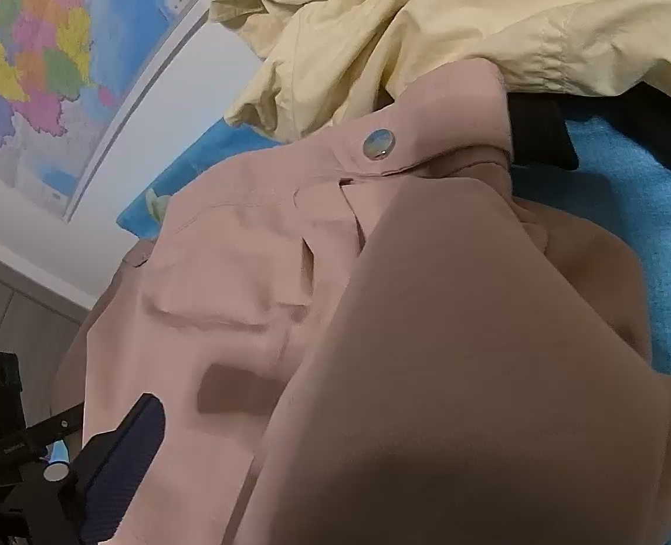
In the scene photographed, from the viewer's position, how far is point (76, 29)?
9.52 inches

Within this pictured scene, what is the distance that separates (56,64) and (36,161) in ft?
0.950

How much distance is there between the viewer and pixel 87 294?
1287mm

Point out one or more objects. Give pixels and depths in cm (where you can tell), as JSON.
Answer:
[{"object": "crumpled pale-yellow garment", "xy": [442, 8], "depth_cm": 10.2}, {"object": "colourful wall map", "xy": [1, 43]}]

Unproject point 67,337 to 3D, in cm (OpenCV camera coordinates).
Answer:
(-111.5, 25.0, 120.4)

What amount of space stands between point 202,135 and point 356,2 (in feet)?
0.948

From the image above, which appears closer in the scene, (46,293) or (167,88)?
(167,88)

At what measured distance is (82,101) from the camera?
34.3 centimetres

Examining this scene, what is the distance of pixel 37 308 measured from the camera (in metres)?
1.107

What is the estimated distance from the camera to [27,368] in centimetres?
101.4

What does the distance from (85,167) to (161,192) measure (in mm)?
150

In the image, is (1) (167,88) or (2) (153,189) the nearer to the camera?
(1) (167,88)

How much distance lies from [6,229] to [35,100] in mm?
821

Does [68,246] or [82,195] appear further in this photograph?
[68,246]

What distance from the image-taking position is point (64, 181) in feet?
1.710

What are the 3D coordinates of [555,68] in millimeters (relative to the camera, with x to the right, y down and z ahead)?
(67, -62, 81)

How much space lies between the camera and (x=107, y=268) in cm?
91.5

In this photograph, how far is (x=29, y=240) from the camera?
0.864 m
